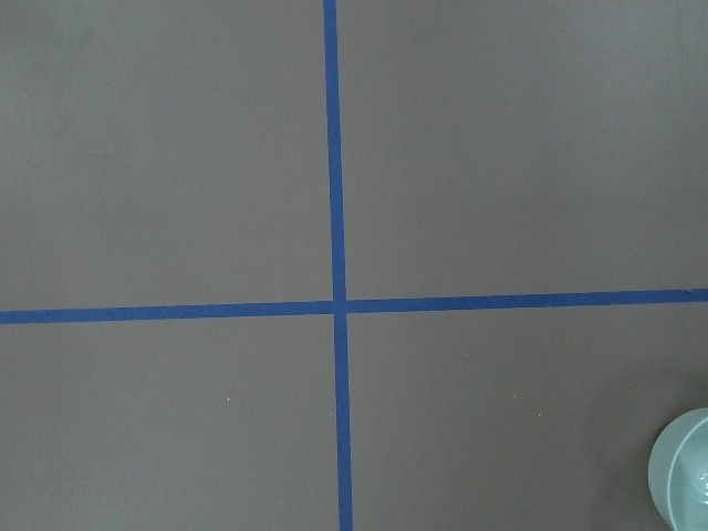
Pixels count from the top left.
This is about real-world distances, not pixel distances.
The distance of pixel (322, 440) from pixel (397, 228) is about 173 mm.
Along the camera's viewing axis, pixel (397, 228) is 401 mm out.
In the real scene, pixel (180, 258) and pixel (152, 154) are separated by 86 mm, point to point.
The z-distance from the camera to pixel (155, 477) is 391 mm.
